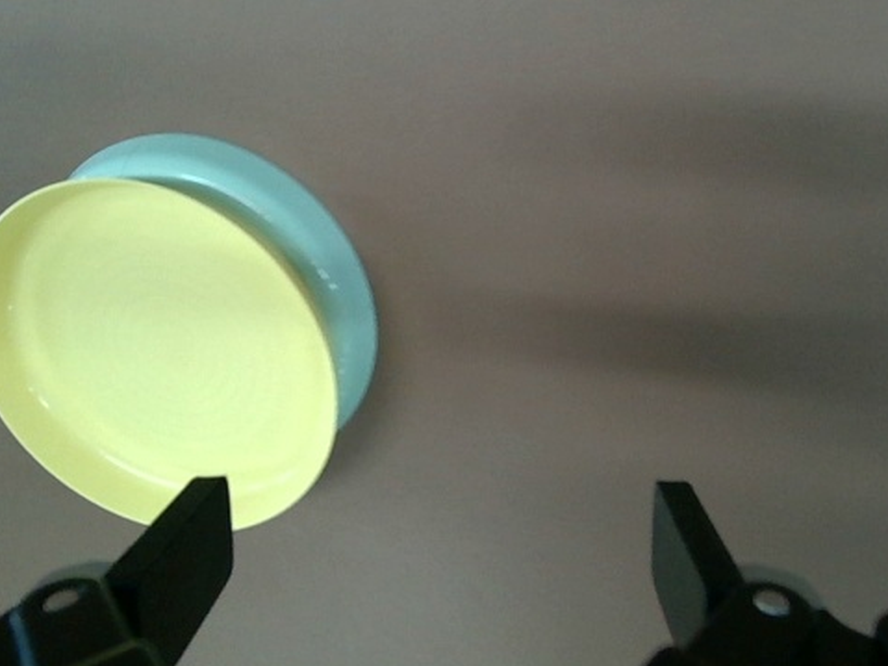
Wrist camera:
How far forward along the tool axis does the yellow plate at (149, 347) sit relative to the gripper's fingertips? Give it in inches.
7.3 inches
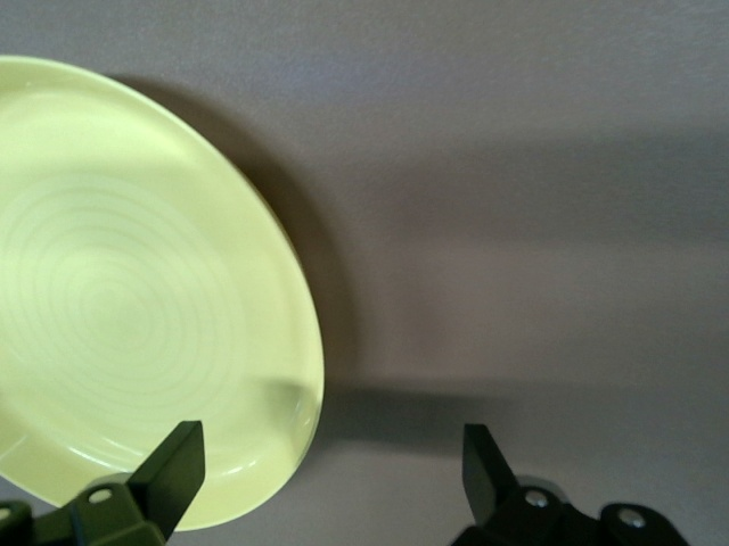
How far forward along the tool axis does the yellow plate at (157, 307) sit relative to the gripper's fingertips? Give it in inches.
0.4 inches
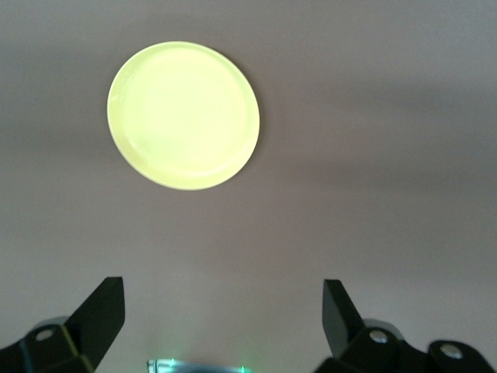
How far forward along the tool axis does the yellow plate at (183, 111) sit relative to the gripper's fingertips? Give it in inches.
10.7 inches
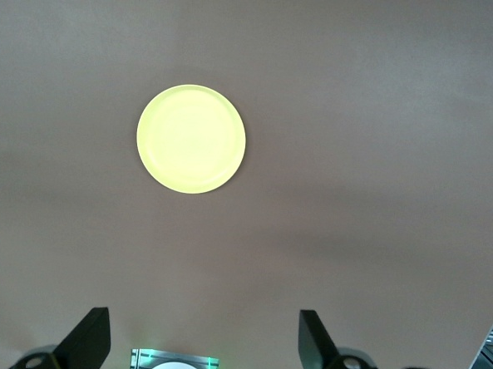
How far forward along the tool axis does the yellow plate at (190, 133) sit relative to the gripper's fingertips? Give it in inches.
16.4 inches
